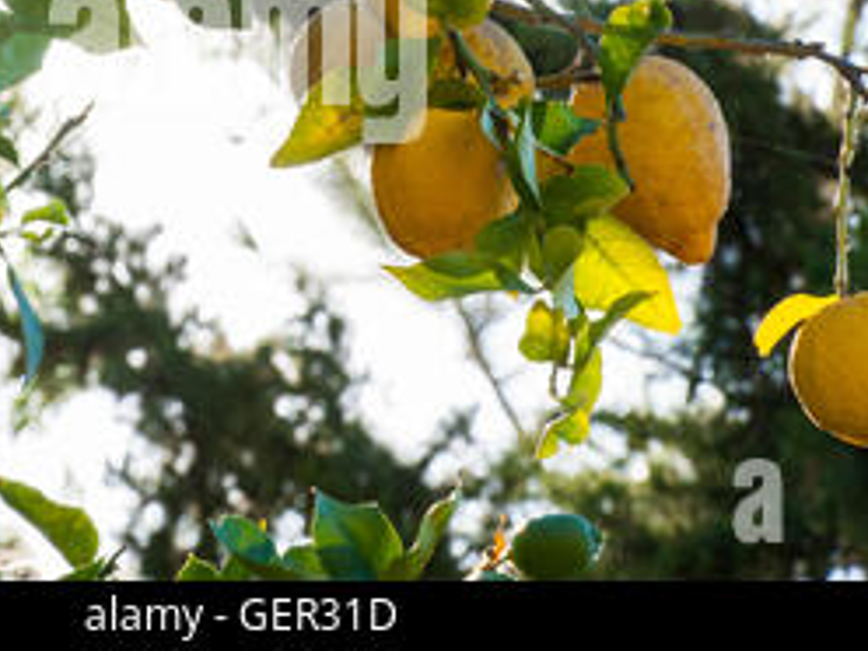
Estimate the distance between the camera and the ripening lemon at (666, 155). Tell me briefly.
I'd estimate 105.7cm.
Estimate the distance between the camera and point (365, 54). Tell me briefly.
Around 105.0cm.
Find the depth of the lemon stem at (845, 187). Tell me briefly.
Looks like 114.0cm.
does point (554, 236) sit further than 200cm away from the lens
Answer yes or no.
no
